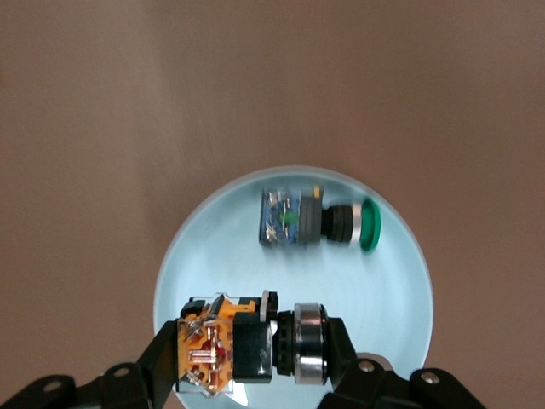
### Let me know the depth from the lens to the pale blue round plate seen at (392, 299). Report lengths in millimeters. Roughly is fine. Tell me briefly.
Roughly 237 millimetres.

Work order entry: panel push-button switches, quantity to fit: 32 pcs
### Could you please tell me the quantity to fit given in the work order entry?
32 pcs

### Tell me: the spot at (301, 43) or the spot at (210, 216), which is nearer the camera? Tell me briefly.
Closer: the spot at (210, 216)

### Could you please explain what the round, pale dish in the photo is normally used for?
It is normally used for serving or holding food.

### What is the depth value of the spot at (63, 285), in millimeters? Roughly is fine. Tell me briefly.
It's about 222 millimetres away.

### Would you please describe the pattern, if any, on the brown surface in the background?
Plain, with no bold pattern

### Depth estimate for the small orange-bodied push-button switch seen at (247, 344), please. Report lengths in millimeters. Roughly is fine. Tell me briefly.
Depth: 139 millimetres.

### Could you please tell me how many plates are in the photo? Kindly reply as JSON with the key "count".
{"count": 1}

